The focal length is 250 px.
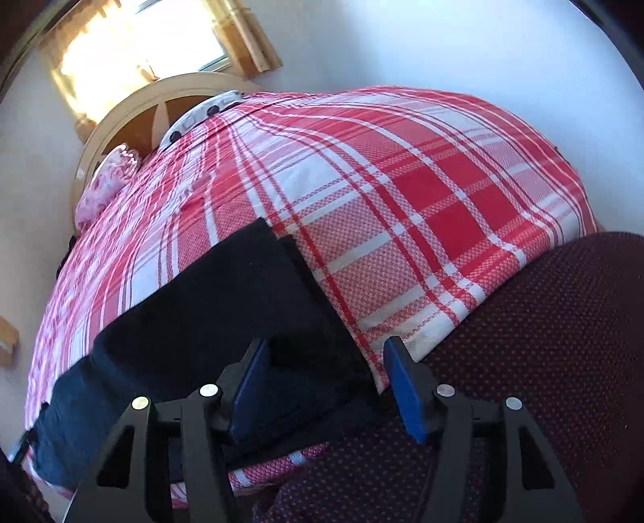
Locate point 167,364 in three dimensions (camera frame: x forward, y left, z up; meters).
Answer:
(0.113, 0.089, -0.049)

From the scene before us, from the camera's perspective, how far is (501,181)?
14.0cm

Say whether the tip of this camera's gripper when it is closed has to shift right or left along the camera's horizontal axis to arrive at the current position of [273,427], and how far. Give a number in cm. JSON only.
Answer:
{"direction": "left", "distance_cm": 2.6}

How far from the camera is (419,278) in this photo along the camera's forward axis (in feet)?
0.42

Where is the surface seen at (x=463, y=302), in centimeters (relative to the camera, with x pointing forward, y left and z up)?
(11.5, -7.2, -1.3)

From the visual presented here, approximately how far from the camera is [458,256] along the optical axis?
12.8cm

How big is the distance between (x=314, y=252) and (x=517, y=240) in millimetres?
128

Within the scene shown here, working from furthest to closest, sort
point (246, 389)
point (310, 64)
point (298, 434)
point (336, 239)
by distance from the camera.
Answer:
point (310, 64), point (336, 239), point (298, 434), point (246, 389)

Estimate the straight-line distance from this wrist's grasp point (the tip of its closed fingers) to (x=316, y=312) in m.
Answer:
0.02

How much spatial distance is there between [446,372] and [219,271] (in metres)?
0.13

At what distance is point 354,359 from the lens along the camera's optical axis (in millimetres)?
111

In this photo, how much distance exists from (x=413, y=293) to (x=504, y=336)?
5.5 centimetres

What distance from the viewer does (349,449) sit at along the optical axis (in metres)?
0.10

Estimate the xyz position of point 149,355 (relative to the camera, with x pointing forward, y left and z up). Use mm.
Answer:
(114, 103, -46)

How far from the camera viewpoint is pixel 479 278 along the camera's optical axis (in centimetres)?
11.7

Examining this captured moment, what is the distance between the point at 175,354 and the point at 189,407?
0.07 meters

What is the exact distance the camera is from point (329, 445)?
99mm

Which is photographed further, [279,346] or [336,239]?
[336,239]

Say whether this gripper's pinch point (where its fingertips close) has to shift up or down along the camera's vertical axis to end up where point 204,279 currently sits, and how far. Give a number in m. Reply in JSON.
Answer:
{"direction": "up", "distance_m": 0.035}

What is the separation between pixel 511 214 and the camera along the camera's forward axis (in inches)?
5.07

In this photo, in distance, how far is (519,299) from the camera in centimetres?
10.5

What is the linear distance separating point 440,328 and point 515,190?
0.408 feet

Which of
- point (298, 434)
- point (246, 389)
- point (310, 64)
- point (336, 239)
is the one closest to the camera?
point (246, 389)

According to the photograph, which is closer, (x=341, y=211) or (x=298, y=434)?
(x=298, y=434)

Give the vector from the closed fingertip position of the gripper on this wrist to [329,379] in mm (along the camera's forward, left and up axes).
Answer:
(-22, -1, -11)

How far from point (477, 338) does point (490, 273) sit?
3.8 cm
